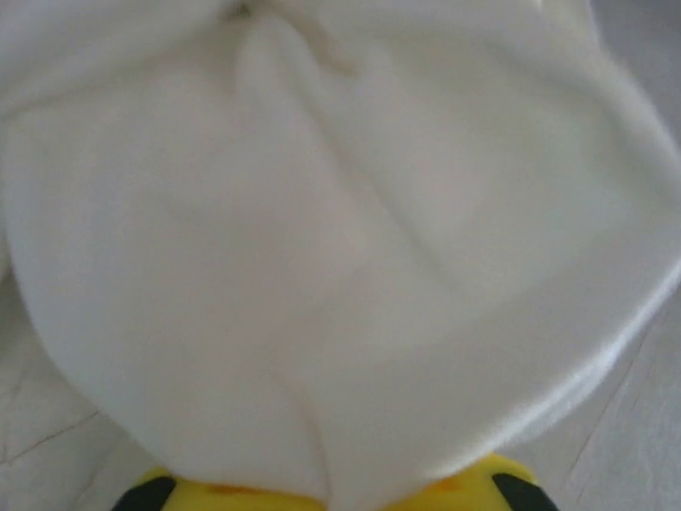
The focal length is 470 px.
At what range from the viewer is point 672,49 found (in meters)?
0.175

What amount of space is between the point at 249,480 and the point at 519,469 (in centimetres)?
3.9

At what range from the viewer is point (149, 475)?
6.4 centimetres

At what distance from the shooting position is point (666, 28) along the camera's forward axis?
17.5cm

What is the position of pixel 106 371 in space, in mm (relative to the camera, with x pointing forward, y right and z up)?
(89, -45, -23)

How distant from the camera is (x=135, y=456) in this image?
9.9 centimetres

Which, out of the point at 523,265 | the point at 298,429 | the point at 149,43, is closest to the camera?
the point at 298,429

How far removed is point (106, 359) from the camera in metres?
0.090

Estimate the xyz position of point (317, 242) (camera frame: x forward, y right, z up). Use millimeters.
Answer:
(111, -6, 3)

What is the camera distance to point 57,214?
3.59 inches

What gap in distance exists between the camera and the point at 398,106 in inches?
4.97

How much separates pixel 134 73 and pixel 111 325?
57mm

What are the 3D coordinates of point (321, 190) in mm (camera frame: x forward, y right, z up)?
(114, -5, 16)

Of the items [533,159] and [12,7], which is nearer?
[12,7]

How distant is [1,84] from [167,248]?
0.046 metres

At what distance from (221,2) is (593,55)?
0.395ft

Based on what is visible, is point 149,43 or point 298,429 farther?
point 149,43

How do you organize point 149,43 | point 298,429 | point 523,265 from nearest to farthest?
point 298,429, point 149,43, point 523,265

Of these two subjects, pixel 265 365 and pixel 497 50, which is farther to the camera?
pixel 497 50

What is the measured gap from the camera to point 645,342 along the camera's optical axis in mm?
154

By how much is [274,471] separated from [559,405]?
0.335 ft

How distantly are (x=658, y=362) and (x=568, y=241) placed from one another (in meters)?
0.059

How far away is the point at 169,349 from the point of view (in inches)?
3.65
